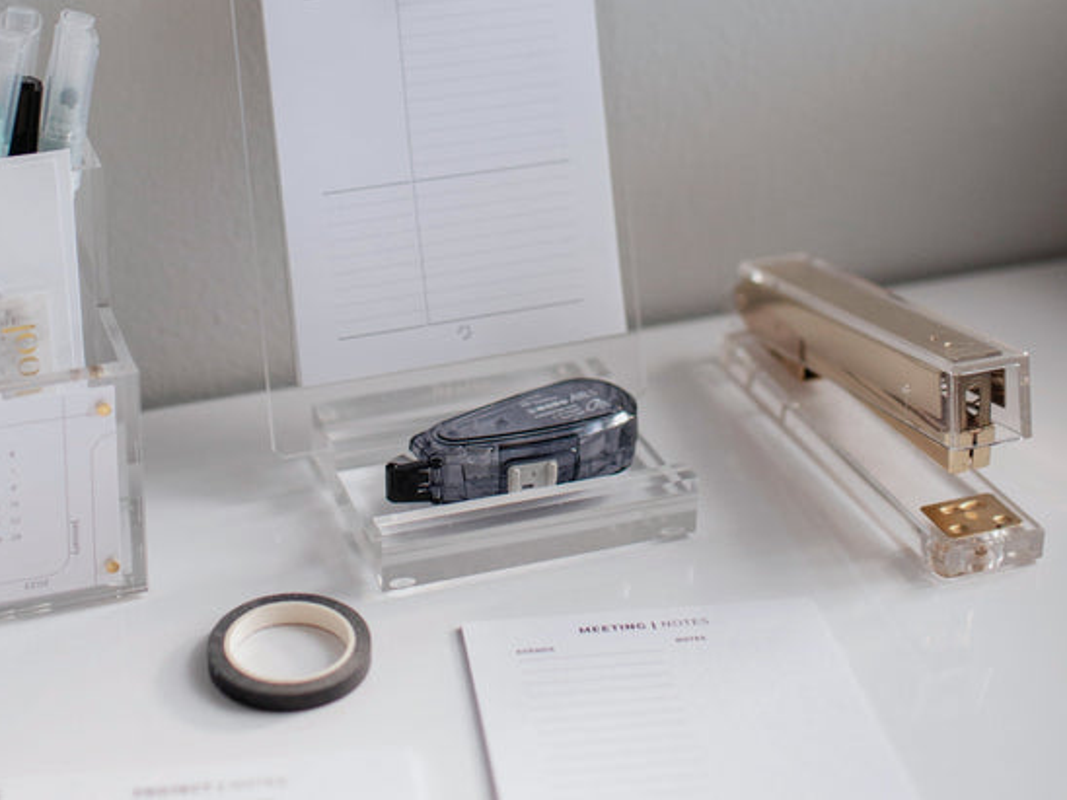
### Need the clear acrylic riser block seen at (493, 518)'s length. In cm, please. Answer in JSON.
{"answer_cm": 11.4}

### I'm about to grab the black correction tape dispenser seen at (520, 444). How wide is it in cm? Answer in JSON.
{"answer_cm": 2.8}

### How far is the acrylic clipboard stand seen at (429, 394) from where the picture was taken in cm? Answer in JSON.
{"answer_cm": 68.7}

### Tell me how long the black correction tape dispenser seen at (520, 444) is, end to end. In cm, please. Answer in JSON.
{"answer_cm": 7.6}

